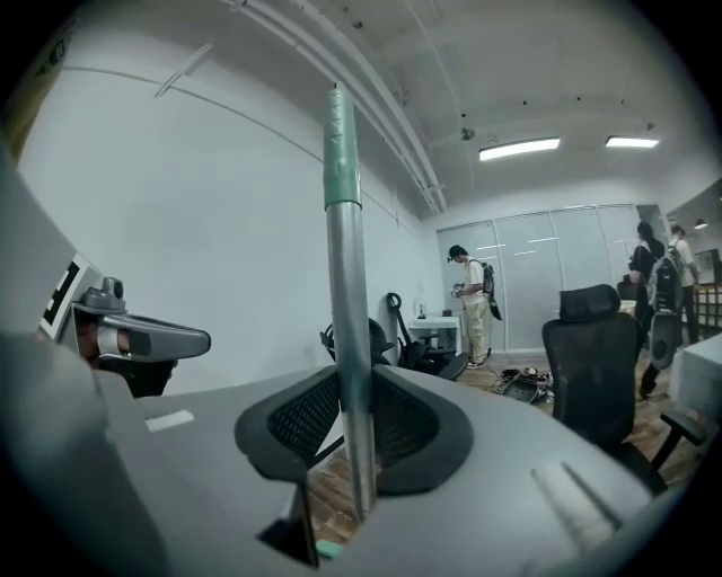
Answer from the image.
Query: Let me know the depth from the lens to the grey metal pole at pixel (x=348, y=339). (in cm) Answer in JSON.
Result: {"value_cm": 8.6}
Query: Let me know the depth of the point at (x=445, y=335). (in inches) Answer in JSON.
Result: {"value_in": 75.2}
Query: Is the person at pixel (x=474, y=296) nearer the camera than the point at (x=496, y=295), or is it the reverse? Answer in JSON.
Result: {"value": "person at pixel (x=474, y=296)"}
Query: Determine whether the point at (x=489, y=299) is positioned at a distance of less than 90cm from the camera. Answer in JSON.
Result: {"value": false}
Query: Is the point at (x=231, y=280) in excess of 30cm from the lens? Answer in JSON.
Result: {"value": true}
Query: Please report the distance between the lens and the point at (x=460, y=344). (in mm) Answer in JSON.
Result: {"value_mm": 1894}
